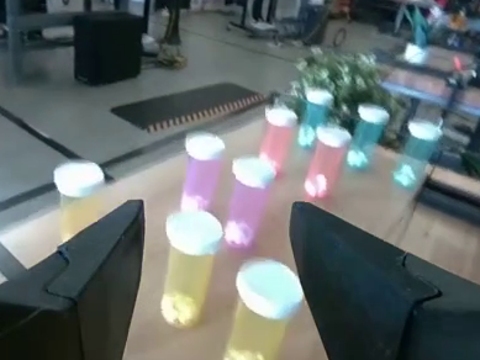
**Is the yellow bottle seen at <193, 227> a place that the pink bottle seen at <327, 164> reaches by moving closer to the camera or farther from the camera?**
closer

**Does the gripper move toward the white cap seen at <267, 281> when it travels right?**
yes

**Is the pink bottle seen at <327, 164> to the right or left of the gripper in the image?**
right

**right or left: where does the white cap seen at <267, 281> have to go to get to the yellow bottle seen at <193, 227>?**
left

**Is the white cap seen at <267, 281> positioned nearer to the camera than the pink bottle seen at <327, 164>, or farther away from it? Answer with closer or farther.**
closer

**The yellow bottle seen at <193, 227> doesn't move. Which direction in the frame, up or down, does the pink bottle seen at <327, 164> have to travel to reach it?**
down

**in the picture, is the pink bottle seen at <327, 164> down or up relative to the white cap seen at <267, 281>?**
up

